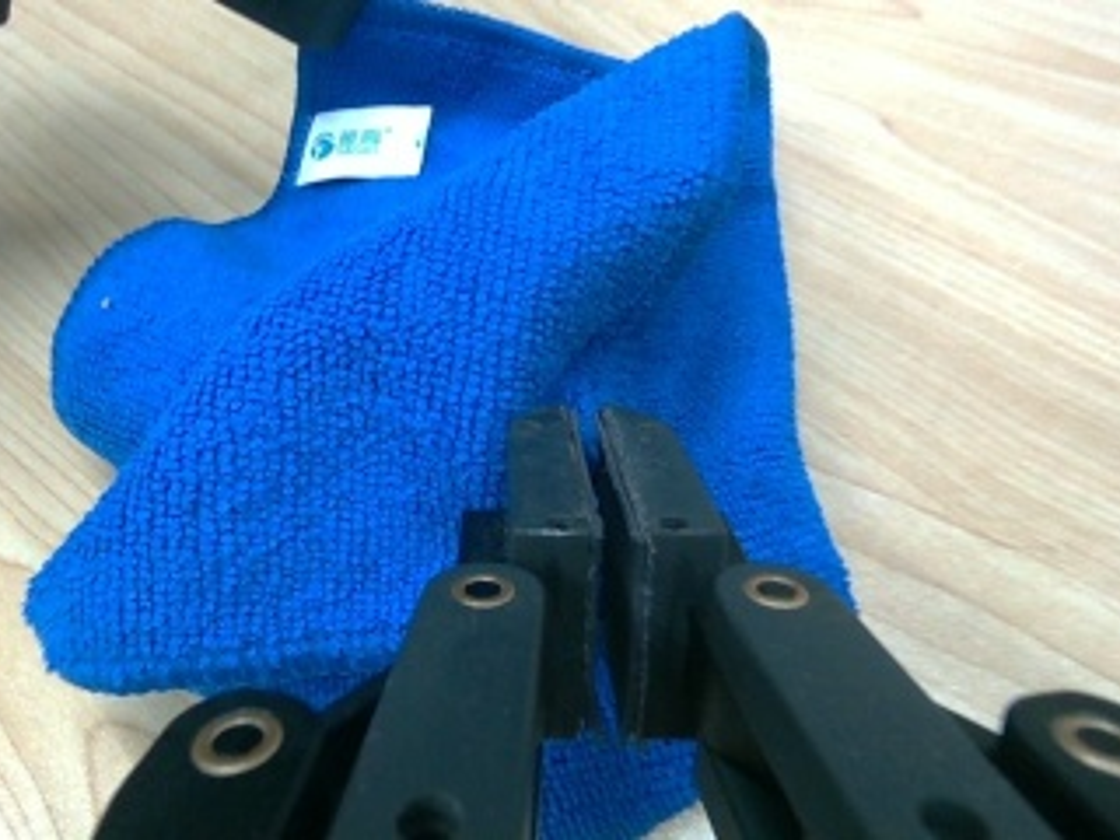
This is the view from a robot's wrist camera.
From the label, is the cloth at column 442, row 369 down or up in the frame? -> Down
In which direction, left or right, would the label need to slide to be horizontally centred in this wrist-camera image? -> Right
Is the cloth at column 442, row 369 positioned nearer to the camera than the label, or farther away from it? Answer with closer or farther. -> Closer
